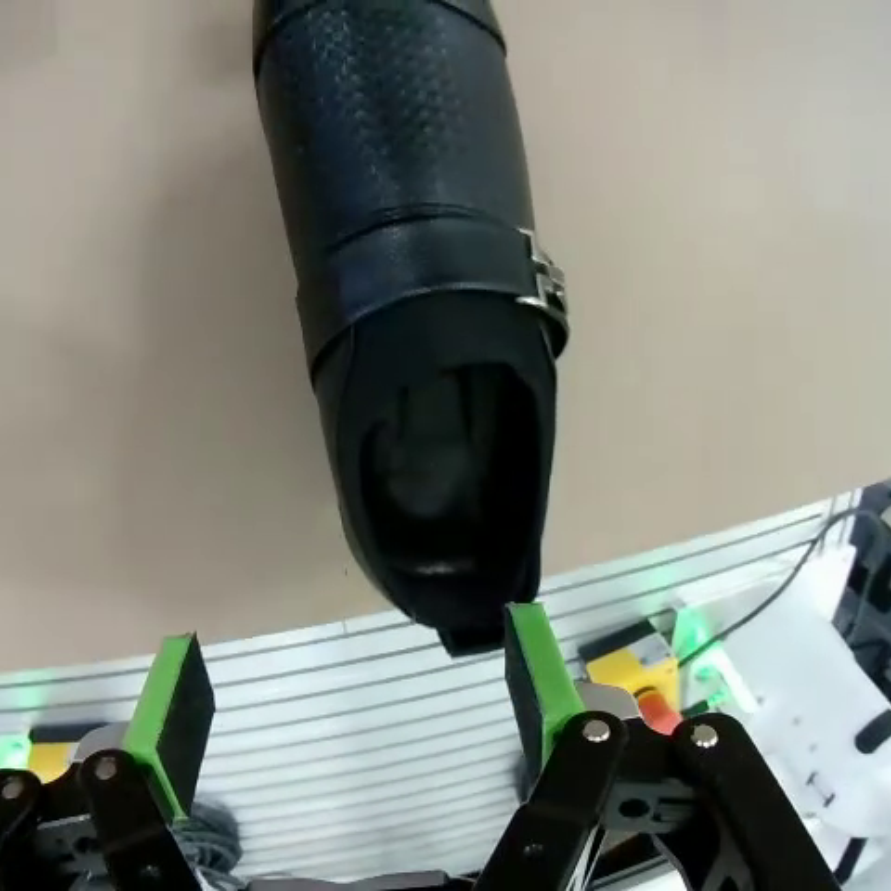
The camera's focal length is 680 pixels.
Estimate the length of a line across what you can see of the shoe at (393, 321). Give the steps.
True span ≈ 7.5 cm
Endpoints: (302, 339), (563, 289)
Span in pixels = √((563 − 302)² + (339 − 289)²) = 266 px
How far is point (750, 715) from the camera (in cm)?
50.7
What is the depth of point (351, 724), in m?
0.568
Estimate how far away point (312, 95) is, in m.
0.170
